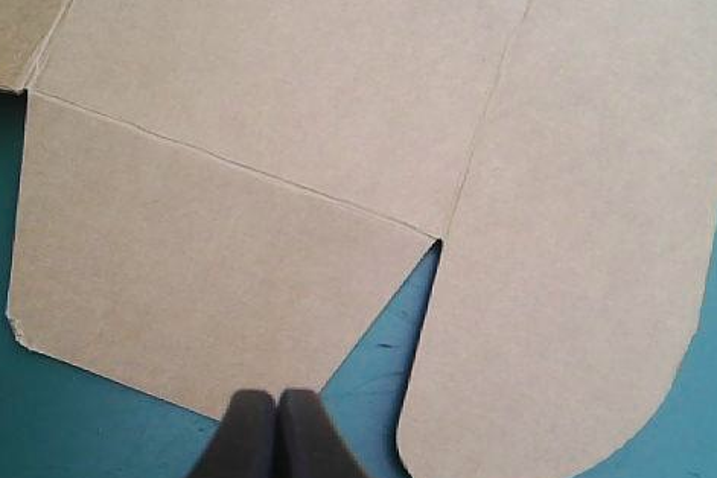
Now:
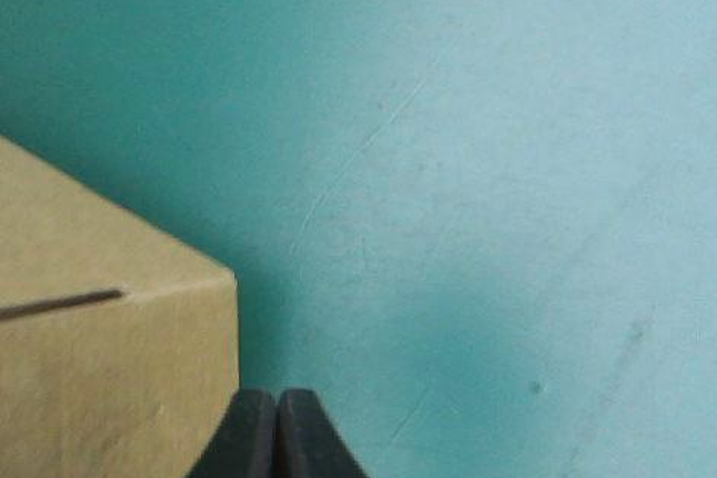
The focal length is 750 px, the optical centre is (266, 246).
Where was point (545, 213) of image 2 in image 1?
out of view
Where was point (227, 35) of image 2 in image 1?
out of view
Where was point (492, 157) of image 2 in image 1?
out of view
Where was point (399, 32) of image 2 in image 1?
out of view
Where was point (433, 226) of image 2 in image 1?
out of view
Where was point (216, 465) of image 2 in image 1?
on the gripper
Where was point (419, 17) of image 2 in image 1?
out of view
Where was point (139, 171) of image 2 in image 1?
out of view
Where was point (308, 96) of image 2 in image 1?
out of view
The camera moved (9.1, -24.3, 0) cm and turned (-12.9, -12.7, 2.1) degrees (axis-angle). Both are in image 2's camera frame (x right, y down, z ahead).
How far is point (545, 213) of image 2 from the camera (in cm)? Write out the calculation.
Match in image 1: out of view, so can't triangulate
Depth ≈ 26.6 cm
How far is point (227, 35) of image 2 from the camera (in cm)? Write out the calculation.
Match in image 1: out of view, so can't triangulate
Depth ≈ 29.7 cm
